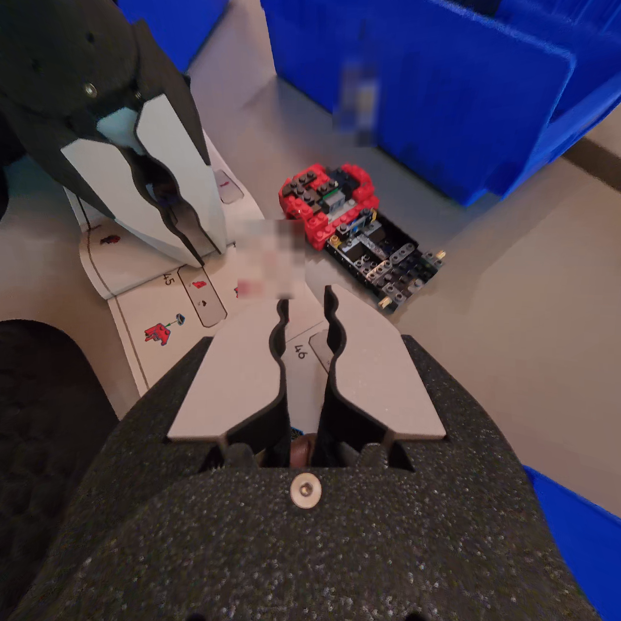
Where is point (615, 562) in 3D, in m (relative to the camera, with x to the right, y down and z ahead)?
(0.086, 0.071, 0.073)

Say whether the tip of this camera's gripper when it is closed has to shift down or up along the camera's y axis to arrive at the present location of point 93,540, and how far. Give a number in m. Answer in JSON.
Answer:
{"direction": "down", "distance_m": 0.051}

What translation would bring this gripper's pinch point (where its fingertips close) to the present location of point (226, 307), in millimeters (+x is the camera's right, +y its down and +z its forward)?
(-58, 7, 39)

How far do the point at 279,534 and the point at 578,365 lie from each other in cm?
22.5

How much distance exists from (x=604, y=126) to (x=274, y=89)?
0.351 m

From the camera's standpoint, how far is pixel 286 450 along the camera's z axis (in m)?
0.147

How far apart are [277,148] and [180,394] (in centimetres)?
25.0

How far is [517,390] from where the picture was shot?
167 mm

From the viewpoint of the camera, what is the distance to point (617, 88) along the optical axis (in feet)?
0.638

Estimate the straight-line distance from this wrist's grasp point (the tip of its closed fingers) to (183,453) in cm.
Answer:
9.8

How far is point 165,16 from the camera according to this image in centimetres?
23.6

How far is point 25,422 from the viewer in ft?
0.445

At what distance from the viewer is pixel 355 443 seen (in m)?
0.072

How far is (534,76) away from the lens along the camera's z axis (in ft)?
0.433

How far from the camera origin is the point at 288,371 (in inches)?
6.57

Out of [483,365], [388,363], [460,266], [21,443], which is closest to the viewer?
[388,363]

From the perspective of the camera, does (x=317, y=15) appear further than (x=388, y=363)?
Yes

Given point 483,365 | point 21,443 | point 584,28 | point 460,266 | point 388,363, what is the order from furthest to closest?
1. point 584,28
2. point 460,266
3. point 483,365
4. point 21,443
5. point 388,363

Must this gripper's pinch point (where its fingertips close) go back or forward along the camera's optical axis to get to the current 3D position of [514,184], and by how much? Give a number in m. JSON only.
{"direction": "forward", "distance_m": 0.030}

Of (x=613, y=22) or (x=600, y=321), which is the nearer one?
(x=600, y=321)

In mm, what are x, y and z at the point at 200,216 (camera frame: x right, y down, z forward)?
(-72, -62, 170)

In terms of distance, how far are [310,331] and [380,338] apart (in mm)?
89

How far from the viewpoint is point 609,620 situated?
69 millimetres

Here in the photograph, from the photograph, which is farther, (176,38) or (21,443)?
(176,38)

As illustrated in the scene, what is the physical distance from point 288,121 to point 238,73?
3.95 inches

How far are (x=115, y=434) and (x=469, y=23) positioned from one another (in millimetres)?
236

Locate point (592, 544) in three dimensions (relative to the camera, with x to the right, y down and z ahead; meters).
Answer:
(0.087, 0.072, 0.081)
